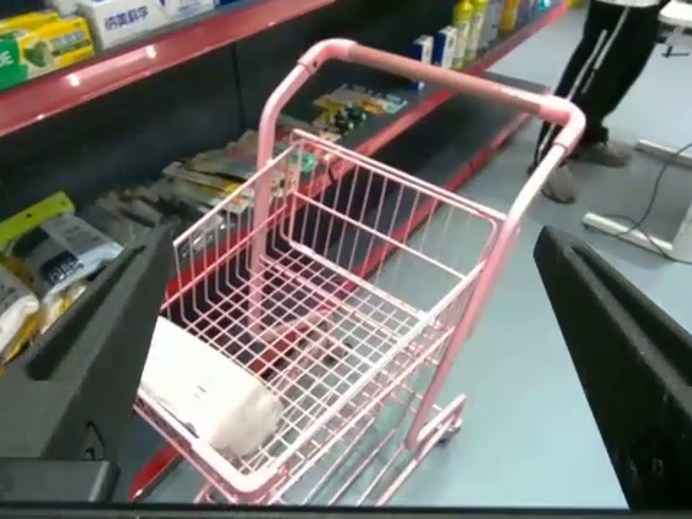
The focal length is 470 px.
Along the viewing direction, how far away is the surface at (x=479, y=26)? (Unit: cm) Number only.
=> 153.0
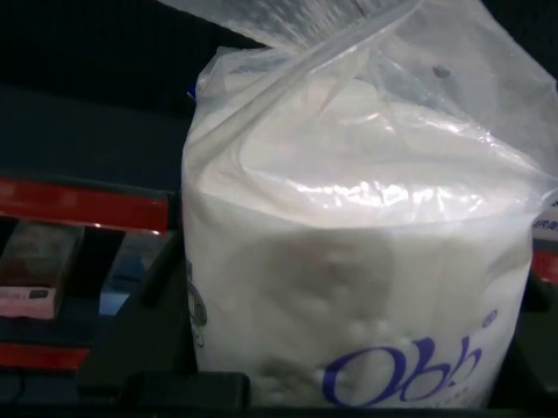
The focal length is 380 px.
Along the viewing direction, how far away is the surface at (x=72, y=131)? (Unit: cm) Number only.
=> 43.6
